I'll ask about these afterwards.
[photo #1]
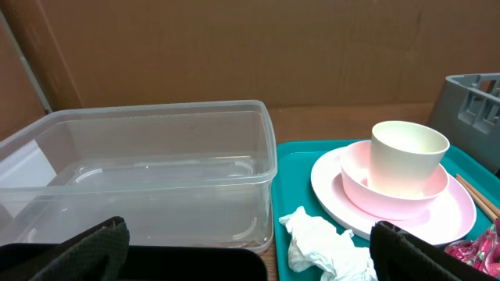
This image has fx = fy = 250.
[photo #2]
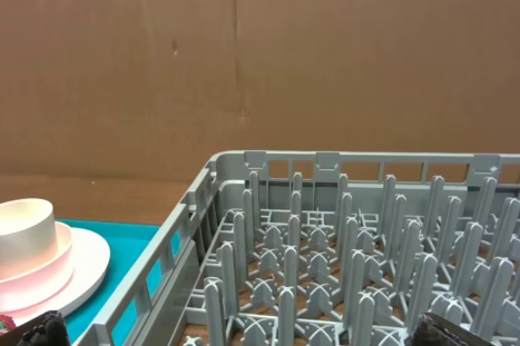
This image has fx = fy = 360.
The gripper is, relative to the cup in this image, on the right.
